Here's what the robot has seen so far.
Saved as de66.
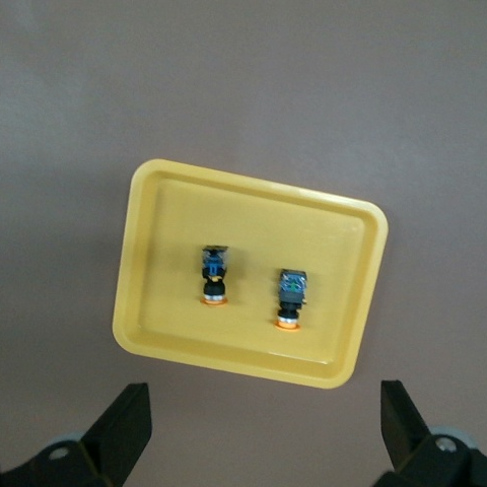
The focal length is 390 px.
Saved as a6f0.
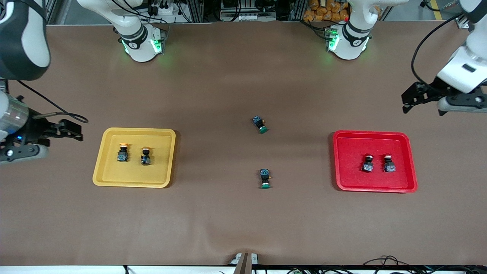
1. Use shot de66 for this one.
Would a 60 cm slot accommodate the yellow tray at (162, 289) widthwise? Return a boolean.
True
